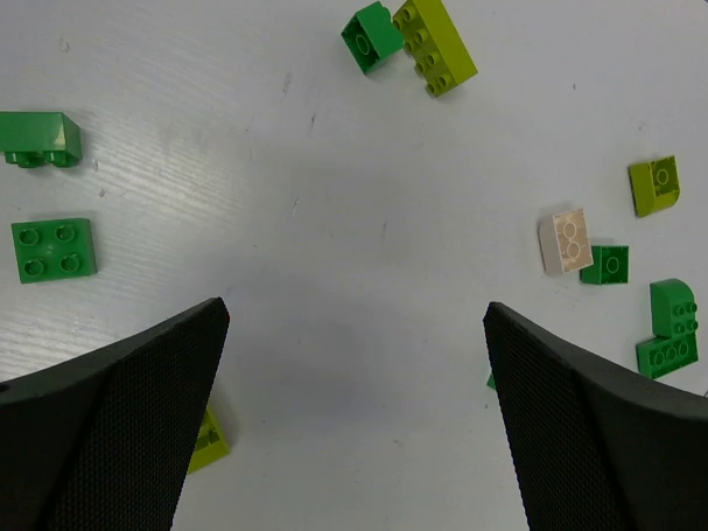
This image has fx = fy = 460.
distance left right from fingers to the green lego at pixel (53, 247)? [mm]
162 mm to the left

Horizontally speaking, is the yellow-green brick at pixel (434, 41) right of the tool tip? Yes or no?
yes

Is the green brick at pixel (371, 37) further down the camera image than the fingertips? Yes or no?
no

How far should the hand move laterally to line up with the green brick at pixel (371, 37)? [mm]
3 mm to the right

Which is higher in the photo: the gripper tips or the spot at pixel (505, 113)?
the spot at pixel (505, 113)

